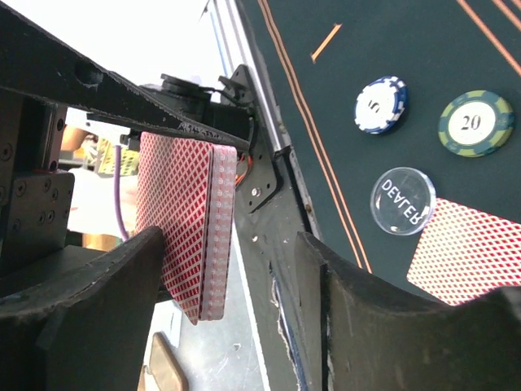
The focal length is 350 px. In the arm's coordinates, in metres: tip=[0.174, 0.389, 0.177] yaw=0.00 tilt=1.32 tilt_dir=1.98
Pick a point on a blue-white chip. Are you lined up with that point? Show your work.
Blue-white chip: at (381, 101)
Going straight down, the gripper lands at: (228, 235)
Error right in the picture ≈ -0.020 m (as if seen from straight overhead; perspective puts the point's pixel right of the landing spot)
Error up in the picture ≈ 0.111 m
Picture right, in the arm's axes = (cos(yaw), sin(yaw)) = (cos(0.00), sin(0.00)) = (1.000, 0.000)
Picture up, in the arm's axes = (-sin(yaw), cos(yaw)) = (0.000, 1.000)
Move = error right * picture right + error up * picture up = -0.020 * (1.000, 0.000) + 0.111 * (0.000, 1.000) = (-0.020, 0.111) m
New position = tip + move = (0.174, 0.389) + (-0.020, 0.111) = (0.154, 0.500) m
Distance to move = sqrt((-0.020)^2 + 0.111^2) = 0.113 m
Lined up (within 0.02 m)? 0.113 >= 0.02, so no
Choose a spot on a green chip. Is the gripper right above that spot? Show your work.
Green chip: at (477, 118)
Going straight down, the gripper lands at: (228, 235)
Error right in the picture ≈ 0.041 m
Error up in the picture ≈ 0.075 m
Picture right, in the arm's axes = (cos(yaw), sin(yaw)) = (cos(0.00), sin(0.00)) = (1.000, 0.000)
Picture up, in the arm's axes = (-sin(yaw), cos(yaw)) = (0.000, 1.000)
Move = error right * picture right + error up * picture up = 0.041 * (1.000, 0.000) + 0.075 * (0.000, 1.000) = (0.041, 0.075) m
New position = tip + move = (0.174, 0.389) + (0.041, 0.075) = (0.215, 0.464) m
Distance to move = sqrt(0.041^2 + 0.075^2) = 0.085 m
Lined up (within 0.02 m)? 0.085 >= 0.02, so no
